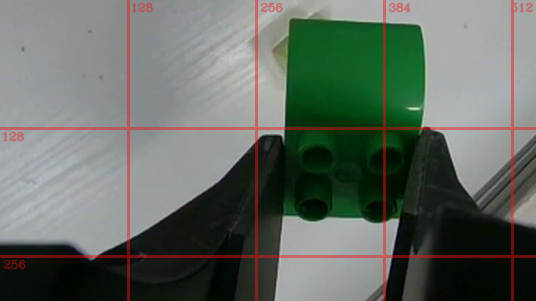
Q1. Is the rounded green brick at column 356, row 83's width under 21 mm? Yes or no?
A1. no

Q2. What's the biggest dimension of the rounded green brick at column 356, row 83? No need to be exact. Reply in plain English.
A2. 48 mm, roughly.

